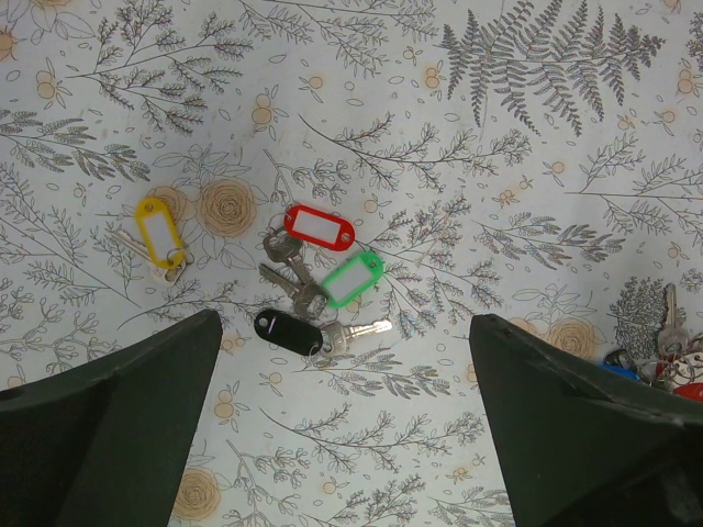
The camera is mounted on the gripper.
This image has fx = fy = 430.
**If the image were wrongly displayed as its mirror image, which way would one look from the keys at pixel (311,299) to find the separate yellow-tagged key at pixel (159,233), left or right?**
Right.

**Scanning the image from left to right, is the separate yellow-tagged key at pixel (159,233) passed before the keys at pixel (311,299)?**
Yes.

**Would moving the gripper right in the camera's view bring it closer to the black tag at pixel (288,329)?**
No.

